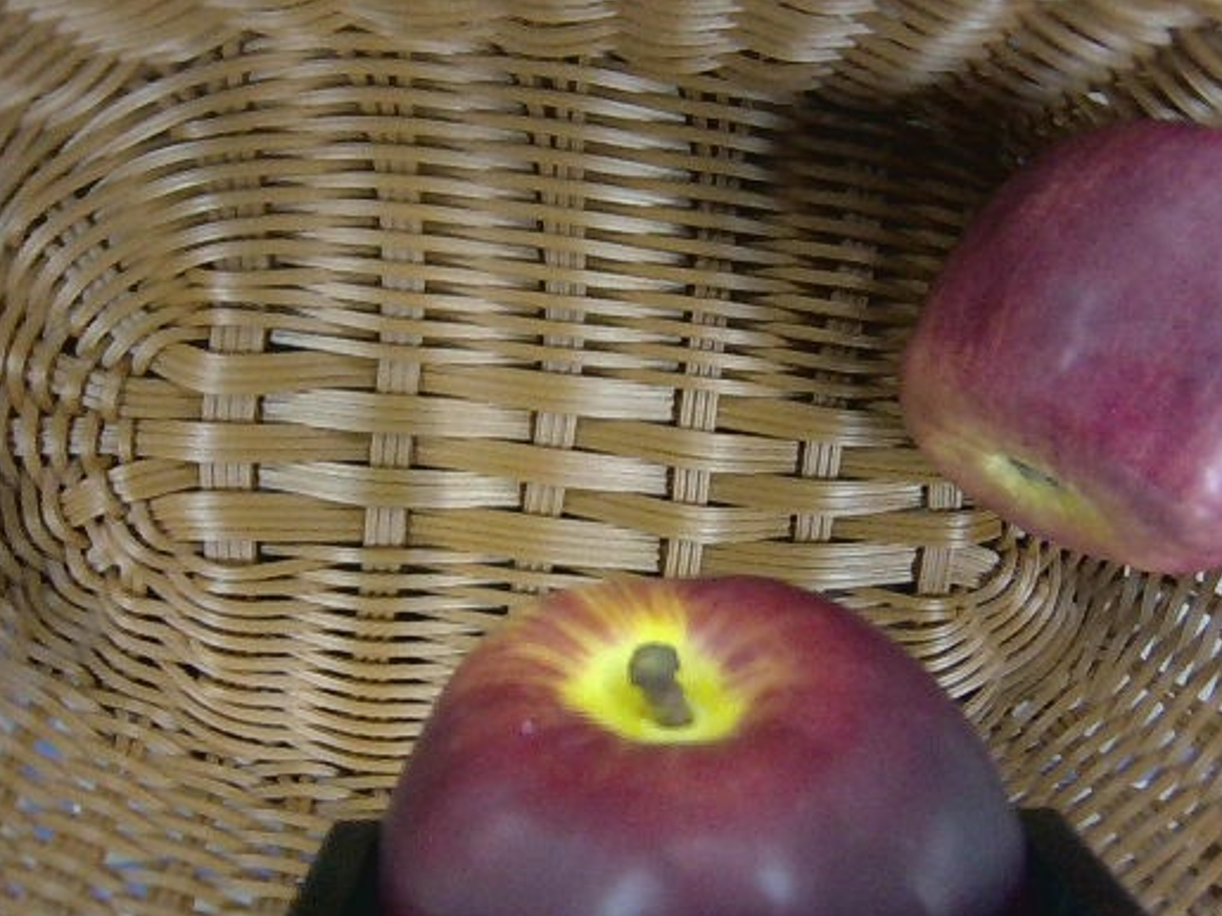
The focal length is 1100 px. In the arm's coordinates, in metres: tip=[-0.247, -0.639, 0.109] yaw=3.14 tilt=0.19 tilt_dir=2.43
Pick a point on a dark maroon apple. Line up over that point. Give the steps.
Dark maroon apple: pixel (698, 819)
Where the gripper would land: (602, 614)
Offset right in the picture ≈ -0.006 m, after correcting for the viewing angle (in raw pixels, the point is right of the landing spot)
Offset up in the picture ≈ 0.026 m, after correcting for the viewing angle (in raw pixels, the point is below the landing spot)
Picture right, in the arm's axes = (cos(yaw), sin(yaw)) = (cos(3.14), sin(3.14)) = (-1.000, 0.002)
Picture up, in the arm's axes = (-sin(yaw), cos(yaw)) = (-0.002, -1.000)
Move = offset right × picture right + offset up × picture up = -0.006 × (-1.000, 0.002) + 0.026 × (-0.002, -1.000) = (0.006, -0.026) m
Target = tip + move = (-0.247, -0.639) + (0.006, -0.026) = (-0.241, -0.665) m
Length of the move = √(0.006² + (-0.026)²) = 0.027 m
Lined up already (within 0.02 m)? 0.027 ≥ 0.02, so no
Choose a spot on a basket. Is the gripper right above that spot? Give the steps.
Basket: pixel (321, 428)
Where the gripper would land: (602, 614)
Offset right in the picture ≈ -0.059 m
Offset up in the picture ≈ 0.048 m
Picture right, in the arm's axes = (cos(yaw), sin(yaw)) = (cos(3.14), sin(3.14)) = (-1.000, 0.002)
Picture up, in the arm's axes = (-sin(yaw), cos(yaw)) = (-0.002, -1.000)
Move = offset right × picture right + offset up × picture up = -0.059 × (-1.000, 0.002) + 0.048 × (-0.002, -1.000) = (0.059, -0.048) m
Target = tip + move = (-0.247, -0.639) + (0.059, -0.048) = (-0.188, -0.687) m
Length of the move = √(0.059² + (-0.048)²) = 0.076 m
Lined up (within 0.02 m)? 0.076 ≥ 0.02, so no
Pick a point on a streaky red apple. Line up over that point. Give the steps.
Streaky red apple: pixel (1147, 345)
Where the gripper would land: (602, 614)
Offset right in the picture ≈ 0.084 m
Offset up in the picture ≈ 0.067 m
Picture right, in the arm's axes = (cos(yaw), sin(yaw)) = (cos(3.14), sin(3.14)) = (-1.000, 0.002)
Picture up, in the arm's axes = (-sin(yaw), cos(yaw)) = (-0.002, -1.000)
Move = offset right × picture right + offset up × picture up = 0.084 × (-1.000, 0.002) + 0.067 × (-0.002, -1.000) = (-0.084, -0.067) m
Target = tip + move = (-0.247, -0.639) + (-0.084, -0.067) = (-0.331, -0.706) m
Length of the move = √((-0.084)² + (-0.067)²) = 0.107 m
Lined up already (within 0.02 m)? 0.107 ≥ 0.02, so no
